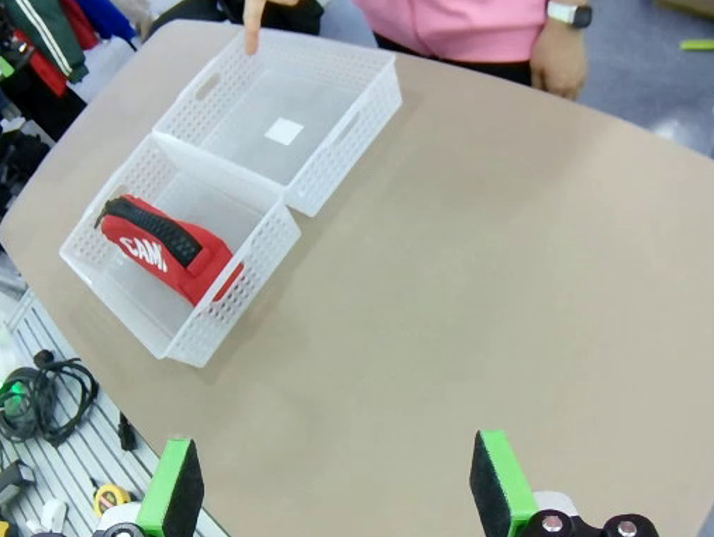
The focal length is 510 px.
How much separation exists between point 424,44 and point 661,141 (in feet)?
1.271

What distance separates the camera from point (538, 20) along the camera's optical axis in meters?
0.615

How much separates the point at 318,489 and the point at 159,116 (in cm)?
67.5

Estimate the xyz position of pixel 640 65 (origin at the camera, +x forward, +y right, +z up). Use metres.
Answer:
(1.634, 1.075, 0.779)

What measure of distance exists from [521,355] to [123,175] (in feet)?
1.845

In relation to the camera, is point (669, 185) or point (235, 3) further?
point (235, 3)

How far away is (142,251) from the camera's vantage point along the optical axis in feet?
1.926

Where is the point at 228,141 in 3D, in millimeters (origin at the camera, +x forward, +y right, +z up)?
(707, -182, 184)

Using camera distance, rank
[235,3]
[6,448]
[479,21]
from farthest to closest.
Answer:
1. [235,3]
2. [6,448]
3. [479,21]

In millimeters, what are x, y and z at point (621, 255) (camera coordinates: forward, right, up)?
(447, 253, 15)

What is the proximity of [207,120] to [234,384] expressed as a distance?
0.411m

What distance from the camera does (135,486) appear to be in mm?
661

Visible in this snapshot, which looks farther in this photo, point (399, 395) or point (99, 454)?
point (99, 454)

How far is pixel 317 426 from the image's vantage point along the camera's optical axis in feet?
1.546

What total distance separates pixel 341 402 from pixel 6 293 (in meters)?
2.162

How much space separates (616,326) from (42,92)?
204.3 centimetres

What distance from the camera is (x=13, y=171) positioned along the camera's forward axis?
3.031 m

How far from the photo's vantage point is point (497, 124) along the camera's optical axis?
0.564 metres

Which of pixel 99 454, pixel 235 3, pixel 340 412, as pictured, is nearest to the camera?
pixel 340 412

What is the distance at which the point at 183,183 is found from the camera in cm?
70.1

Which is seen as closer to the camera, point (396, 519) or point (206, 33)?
point (396, 519)

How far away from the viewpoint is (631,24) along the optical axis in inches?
68.48

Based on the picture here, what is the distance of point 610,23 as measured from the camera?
1782 mm
